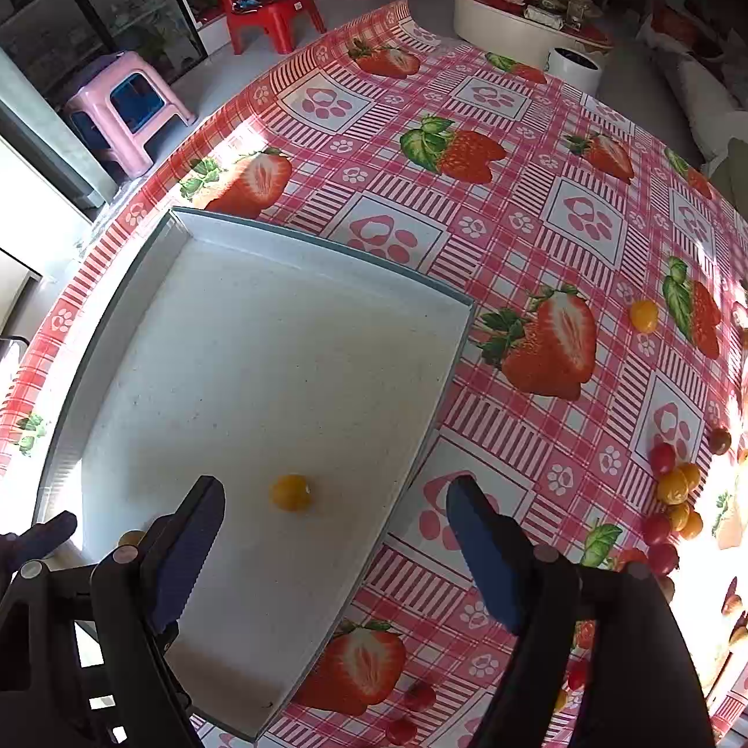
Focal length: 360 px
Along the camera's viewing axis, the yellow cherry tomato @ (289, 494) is 179 mm out.
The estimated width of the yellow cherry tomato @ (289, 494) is 21 mm.
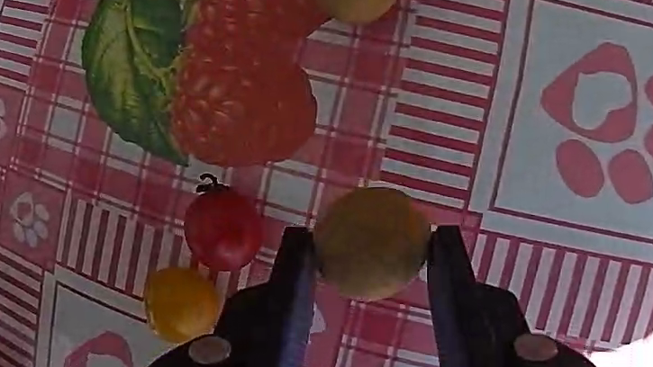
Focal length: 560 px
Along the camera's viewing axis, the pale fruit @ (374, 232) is 112 mm out.
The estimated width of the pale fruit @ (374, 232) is 24 mm.
